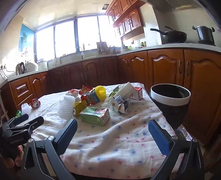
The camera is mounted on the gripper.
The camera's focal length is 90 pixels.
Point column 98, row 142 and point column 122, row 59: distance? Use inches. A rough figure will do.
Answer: 58 inches
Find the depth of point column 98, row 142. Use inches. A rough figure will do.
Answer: 7 inches
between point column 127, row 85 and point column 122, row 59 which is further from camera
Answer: point column 122, row 59
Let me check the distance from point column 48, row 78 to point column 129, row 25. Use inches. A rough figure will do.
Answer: 75 inches
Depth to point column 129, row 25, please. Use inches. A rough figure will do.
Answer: 49 inches
